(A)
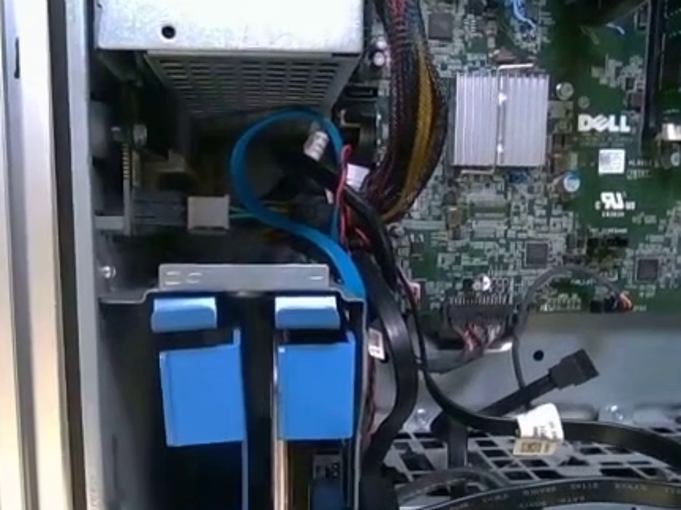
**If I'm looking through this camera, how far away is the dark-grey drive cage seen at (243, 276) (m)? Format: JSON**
{"answer_m": 0.160}

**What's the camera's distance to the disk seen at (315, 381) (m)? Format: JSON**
{"answer_m": 0.164}

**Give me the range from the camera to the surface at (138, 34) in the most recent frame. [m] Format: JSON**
{"answer_m": 0.146}

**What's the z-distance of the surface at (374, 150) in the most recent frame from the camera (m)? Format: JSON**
{"answer_m": 0.283}

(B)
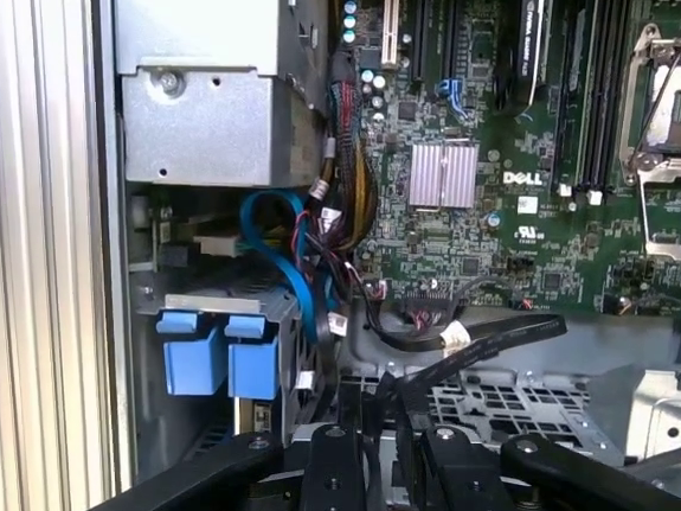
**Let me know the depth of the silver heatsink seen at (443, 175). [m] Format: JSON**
{"answer_m": 0.315}

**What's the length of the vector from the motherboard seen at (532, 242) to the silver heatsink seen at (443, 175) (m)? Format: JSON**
{"answer_m": 0.080}

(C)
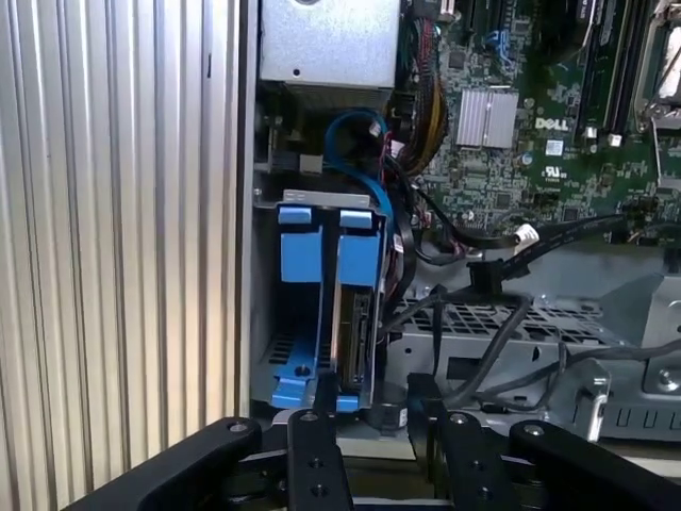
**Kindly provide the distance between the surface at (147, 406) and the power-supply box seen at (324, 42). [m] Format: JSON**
{"answer_m": 0.378}

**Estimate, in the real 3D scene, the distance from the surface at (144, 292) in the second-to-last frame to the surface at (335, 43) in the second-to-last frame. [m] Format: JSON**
{"answer_m": 0.200}

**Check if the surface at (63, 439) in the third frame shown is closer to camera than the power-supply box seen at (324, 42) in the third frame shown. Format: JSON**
{"answer": false}

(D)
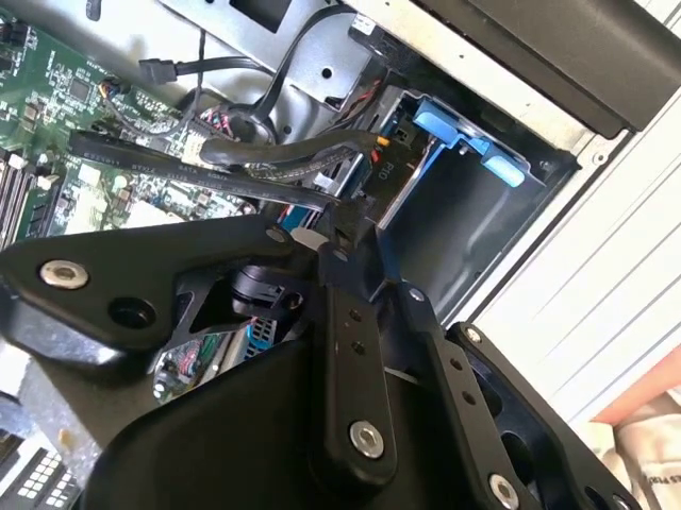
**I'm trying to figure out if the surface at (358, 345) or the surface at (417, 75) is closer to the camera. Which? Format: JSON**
{"answer": "surface at (358, 345)"}

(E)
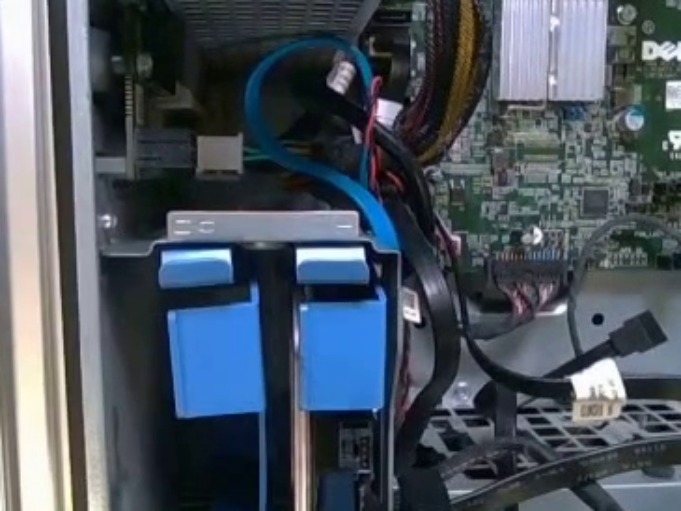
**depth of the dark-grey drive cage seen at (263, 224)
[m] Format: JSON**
{"answer_m": 0.169}

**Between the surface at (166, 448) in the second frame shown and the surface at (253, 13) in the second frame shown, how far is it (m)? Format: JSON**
{"answer_m": 0.225}

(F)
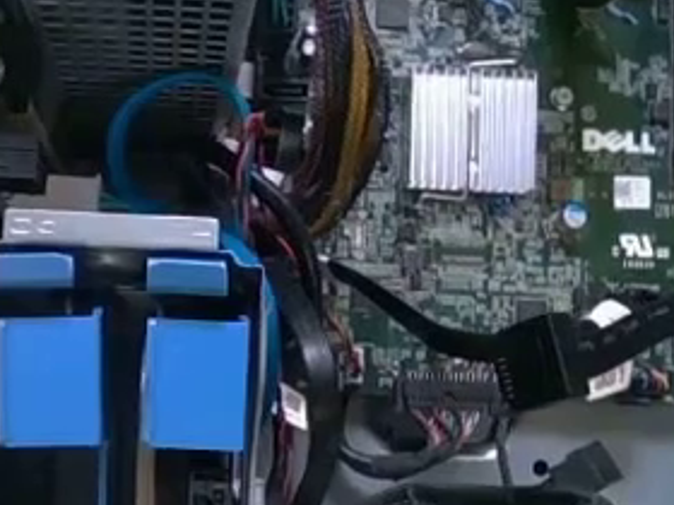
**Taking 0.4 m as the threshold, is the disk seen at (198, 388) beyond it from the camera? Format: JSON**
{"answer": false}

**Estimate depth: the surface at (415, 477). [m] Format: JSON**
{"answer_m": 0.342}

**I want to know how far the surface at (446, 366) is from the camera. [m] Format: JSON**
{"answer_m": 0.336}

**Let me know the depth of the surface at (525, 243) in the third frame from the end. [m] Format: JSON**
{"answer_m": 0.162}

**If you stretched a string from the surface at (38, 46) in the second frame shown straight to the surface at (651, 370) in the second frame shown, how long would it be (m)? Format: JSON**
{"answer_m": 0.475}

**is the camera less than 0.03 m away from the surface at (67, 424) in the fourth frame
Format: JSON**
{"answer": false}

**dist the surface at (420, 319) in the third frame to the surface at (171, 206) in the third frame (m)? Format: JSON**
{"answer_m": 0.237}

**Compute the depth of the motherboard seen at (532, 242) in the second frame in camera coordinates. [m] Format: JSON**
{"answer_m": 0.326}

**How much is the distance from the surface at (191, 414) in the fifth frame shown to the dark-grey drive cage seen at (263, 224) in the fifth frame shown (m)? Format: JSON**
{"answer_m": 0.048}

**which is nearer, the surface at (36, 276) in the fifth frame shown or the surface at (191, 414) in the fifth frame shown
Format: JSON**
{"answer": "surface at (191, 414) in the fifth frame shown"}

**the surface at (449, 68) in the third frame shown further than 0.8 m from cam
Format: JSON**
{"answer": false}

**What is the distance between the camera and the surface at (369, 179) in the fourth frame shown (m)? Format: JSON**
{"answer_m": 0.163}

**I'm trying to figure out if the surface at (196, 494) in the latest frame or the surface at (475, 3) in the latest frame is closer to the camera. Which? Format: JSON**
{"answer": "surface at (196, 494) in the latest frame"}

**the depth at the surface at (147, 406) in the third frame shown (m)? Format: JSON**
{"answer_m": 0.412}

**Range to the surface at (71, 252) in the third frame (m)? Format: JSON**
{"answer_m": 0.385}

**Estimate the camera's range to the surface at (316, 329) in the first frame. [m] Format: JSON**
{"answer_m": 0.165}

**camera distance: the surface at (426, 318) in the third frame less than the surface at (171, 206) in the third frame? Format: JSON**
{"answer": true}

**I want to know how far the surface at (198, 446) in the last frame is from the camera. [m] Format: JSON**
{"answer_m": 0.187}

